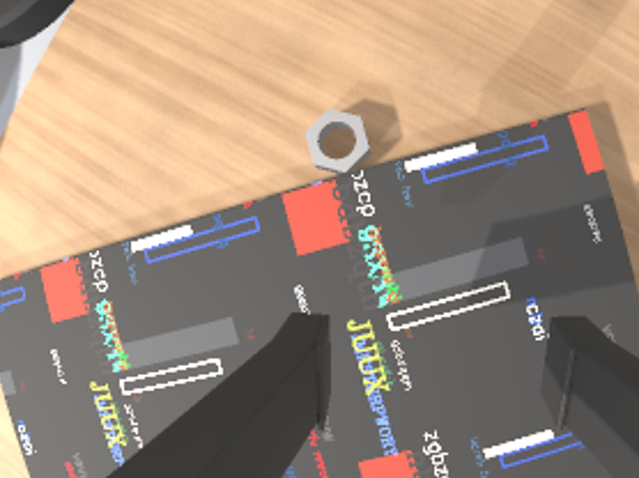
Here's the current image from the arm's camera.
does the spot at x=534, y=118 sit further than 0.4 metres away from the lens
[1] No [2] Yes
1
